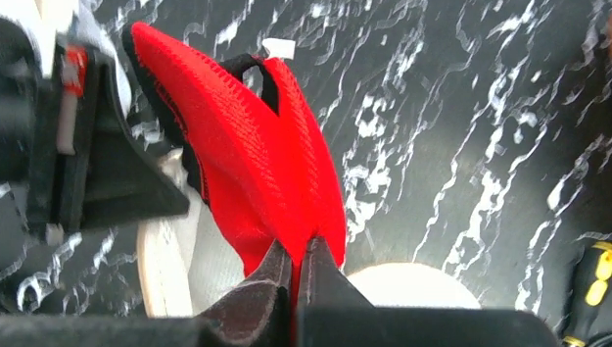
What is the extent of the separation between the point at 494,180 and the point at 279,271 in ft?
1.087

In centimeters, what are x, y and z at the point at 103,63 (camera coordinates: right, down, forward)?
(-9.9, -5.4, 21.5)

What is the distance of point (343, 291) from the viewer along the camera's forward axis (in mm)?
91

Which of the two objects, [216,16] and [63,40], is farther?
[216,16]

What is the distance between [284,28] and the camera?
47.1 centimetres

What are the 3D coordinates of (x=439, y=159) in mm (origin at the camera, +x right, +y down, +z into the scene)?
(126, -13, 398)

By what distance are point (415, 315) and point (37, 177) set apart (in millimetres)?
217

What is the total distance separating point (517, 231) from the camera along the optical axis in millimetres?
366

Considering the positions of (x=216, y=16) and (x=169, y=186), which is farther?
(x=216, y=16)

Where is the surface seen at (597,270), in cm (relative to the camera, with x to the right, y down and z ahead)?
(23.3, 7.7, 32.3)

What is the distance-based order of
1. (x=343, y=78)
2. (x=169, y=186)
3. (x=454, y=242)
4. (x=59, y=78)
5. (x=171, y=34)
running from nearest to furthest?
(x=59, y=78) < (x=169, y=186) < (x=454, y=242) < (x=343, y=78) < (x=171, y=34)

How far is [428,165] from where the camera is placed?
1.305 ft

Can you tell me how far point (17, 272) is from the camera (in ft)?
1.365

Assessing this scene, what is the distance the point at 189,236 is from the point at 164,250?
2.9 centimetres

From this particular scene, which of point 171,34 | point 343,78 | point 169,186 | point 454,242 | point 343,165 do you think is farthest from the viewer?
point 171,34

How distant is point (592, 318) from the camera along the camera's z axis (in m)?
0.319

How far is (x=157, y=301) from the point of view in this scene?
11.58 inches

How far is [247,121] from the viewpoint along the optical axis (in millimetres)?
140

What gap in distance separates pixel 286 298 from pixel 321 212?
0.149 ft

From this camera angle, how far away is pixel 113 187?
9.75 inches

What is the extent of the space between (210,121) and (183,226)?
179 millimetres

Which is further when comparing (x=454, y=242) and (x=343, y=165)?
(x=343, y=165)

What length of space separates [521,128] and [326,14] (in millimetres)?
236
